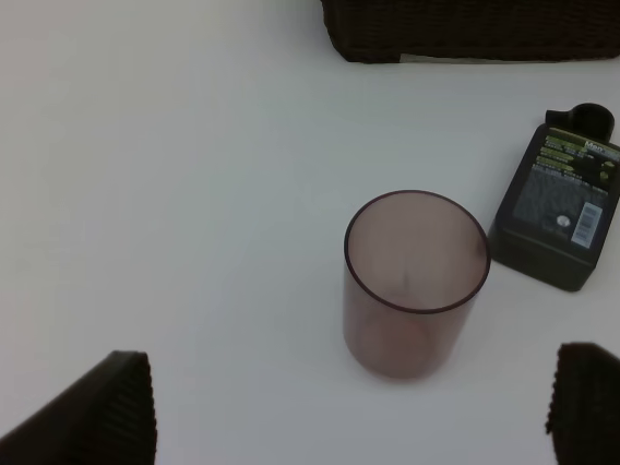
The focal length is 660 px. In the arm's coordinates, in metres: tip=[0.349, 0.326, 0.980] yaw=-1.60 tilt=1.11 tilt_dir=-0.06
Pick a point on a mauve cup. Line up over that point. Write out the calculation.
Mauve cup: at (416, 279)
Spot straight below the gripper: below the image
Offset right in the image ≈ 0.056 m
Offset up in the image ≈ 0.148 m
Image right, in the arm's axes = (cos(yaw), sin(yaw)) = (cos(-1.60), sin(-1.60)) = (-0.029, -1.000)
Image up, in the arm's axes = (-sin(yaw), cos(yaw)) = (1.000, -0.029)
Move = offset right × image right + offset up × image up = 0.056 × (-0.029, -1.000) + 0.148 × (1.000, -0.029) = (0.146, -0.060) m
Target = tip + move = (0.349, 0.326) + (0.146, -0.060) = (0.495, 0.266) m
Distance to move = √(0.146² + (-0.060)²) = 0.158 m
Already lined up (within 0.02 m)? 0.158 ≥ 0.02, so no
